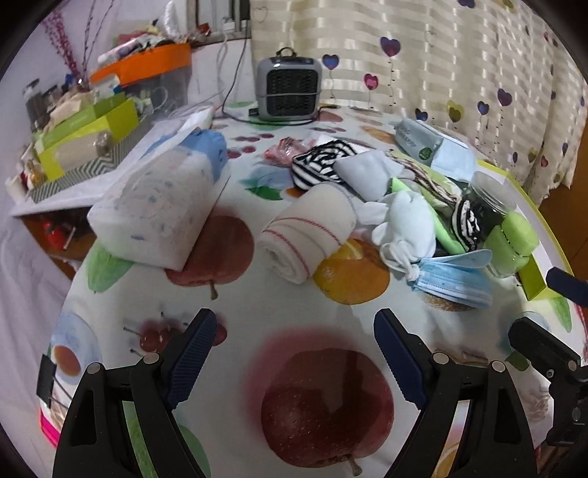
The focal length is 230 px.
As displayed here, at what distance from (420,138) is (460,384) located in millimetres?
348

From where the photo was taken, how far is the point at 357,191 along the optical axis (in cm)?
22.9

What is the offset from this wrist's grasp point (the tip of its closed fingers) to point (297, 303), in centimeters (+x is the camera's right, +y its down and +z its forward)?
(0.3, 0.4, 2.9)

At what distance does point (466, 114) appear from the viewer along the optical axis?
46.6 centimetres

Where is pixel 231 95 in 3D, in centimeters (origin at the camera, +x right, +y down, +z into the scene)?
(-18.7, -46.5, 54.9)

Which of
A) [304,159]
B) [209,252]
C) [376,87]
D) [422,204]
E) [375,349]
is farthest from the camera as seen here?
[376,87]

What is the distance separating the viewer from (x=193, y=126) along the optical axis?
177 millimetres

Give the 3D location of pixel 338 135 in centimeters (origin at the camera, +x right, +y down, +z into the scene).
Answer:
(7.8, -20.1, 35.6)

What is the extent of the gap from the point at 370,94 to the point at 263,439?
28.18 inches

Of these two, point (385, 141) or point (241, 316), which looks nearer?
point (241, 316)

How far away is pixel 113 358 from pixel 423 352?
7.89 inches

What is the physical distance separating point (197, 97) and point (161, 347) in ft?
2.432

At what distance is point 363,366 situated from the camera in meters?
0.130

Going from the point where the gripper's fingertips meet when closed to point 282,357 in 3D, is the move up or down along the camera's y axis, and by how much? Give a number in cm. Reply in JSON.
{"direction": "down", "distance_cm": 3.4}

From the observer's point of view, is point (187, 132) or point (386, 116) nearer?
point (187, 132)

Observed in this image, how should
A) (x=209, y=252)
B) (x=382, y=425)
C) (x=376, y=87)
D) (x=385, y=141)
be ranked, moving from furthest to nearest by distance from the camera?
(x=376, y=87) > (x=385, y=141) > (x=209, y=252) > (x=382, y=425)

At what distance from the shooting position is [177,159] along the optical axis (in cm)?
16.2

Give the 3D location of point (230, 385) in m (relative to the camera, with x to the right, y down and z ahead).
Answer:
(-0.040, 0.085, 0.120)

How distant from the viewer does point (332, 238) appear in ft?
0.510

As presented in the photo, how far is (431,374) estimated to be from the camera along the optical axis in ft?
0.203

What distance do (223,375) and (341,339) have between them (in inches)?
3.20

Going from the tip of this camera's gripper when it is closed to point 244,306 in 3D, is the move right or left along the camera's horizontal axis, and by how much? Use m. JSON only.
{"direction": "left", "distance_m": 0.035}

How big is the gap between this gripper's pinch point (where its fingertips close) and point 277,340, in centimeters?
2.9

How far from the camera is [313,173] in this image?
0.756ft

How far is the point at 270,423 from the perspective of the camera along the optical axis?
106mm

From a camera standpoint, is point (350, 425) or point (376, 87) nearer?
point (350, 425)

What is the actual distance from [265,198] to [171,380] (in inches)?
7.82
